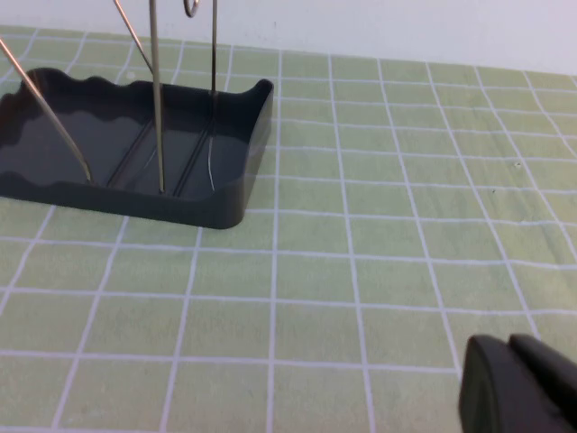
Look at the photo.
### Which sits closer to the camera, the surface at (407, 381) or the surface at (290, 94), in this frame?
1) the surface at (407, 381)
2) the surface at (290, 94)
1) the surface at (407, 381)

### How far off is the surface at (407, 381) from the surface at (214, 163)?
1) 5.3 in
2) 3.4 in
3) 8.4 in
3) 8.4 in

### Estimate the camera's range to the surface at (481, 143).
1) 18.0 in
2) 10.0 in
1) 18.0 in

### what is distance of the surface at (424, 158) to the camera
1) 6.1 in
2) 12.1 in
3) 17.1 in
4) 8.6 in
3) 17.1 in

